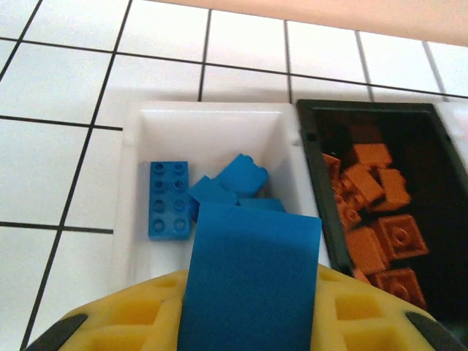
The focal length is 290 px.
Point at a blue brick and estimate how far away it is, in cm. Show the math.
Pixel: (248, 270)
Edges: (188, 276), (315, 288)
Span in pixels = sqrt((315 - 188)^2 + (288 - 276)^2) = 128 px
Physical span: about 2.8 cm
Distance from the camera = focal length * physical span / span in pixels = 290 * 2.8 / 128 = 6.3 cm
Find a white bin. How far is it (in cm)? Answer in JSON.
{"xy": [213, 110], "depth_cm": 20.5}
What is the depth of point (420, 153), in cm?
23.5
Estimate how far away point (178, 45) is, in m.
0.336
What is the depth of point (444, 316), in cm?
20.8
